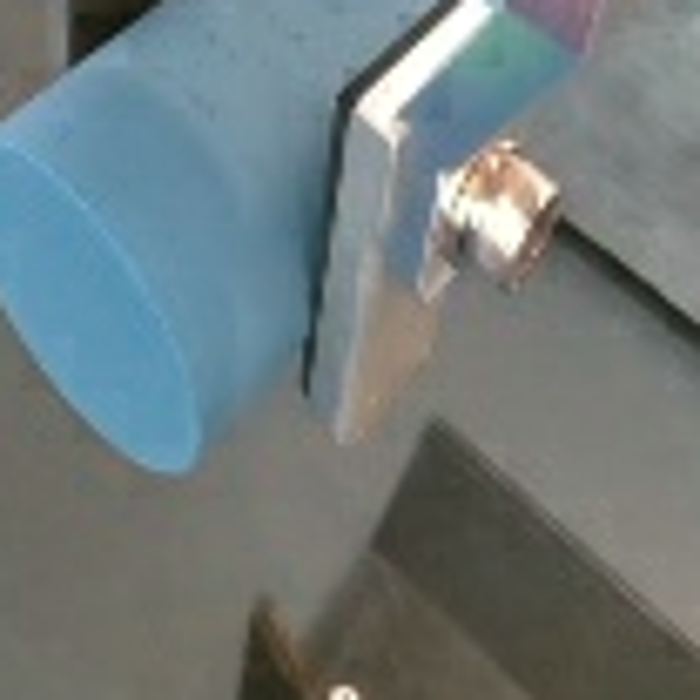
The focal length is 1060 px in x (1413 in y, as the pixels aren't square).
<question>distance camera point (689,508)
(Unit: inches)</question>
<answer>I'd estimate 16.2 inches.</answer>
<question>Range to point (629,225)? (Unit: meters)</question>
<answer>Looks like 0.451 meters.</answer>
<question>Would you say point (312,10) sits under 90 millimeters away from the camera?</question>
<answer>Nope</answer>
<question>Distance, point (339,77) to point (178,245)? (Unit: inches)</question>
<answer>roughly 1.2 inches</answer>
